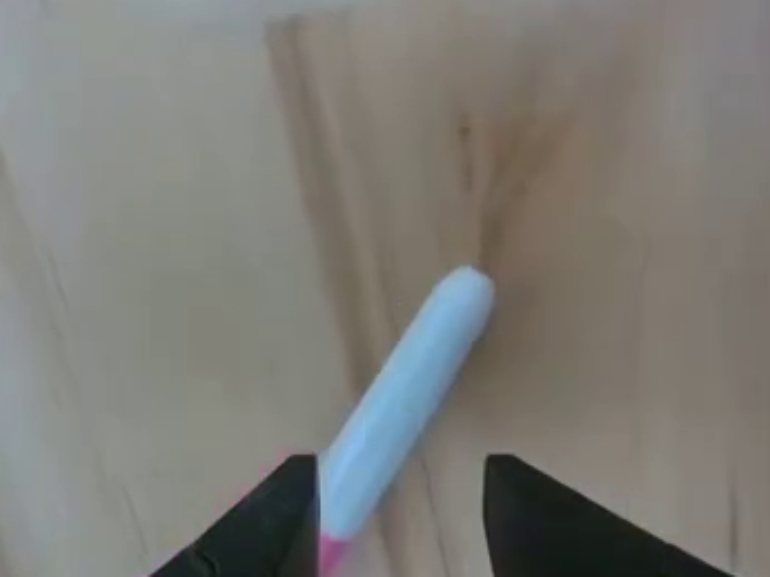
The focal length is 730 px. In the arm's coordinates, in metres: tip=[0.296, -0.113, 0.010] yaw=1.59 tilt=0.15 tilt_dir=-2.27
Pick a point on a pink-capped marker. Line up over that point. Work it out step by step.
Pink-capped marker: pixel (361, 462)
Spot straight below the gripper: (403, 440)
Error right in the image ≈ -0.007 m
Error up in the image ≈ -0.004 m
Image right, in the arm's axes = (cos(yaw), sin(yaw)) = (cos(1.59), sin(1.59)) = (-0.019, 1.000)
Image up, in the arm's axes = (-sin(yaw), cos(yaw)) = (-1.000, -0.019)
Move = error right × image right + error up × image up = -0.007 × (-0.019, 1.000) + (-0.004) × (-1.000, -0.019) = (0.004, -0.007) m
Goal = tip + move = (0.296, -0.113) + (0.004, -0.007) = (0.300, -0.120) m
Length of the move = √(0.004² + (-0.007)²) = 0.008 m
Lined up to begin with (within 0.02 m)? 0.008 < 0.02, so yes
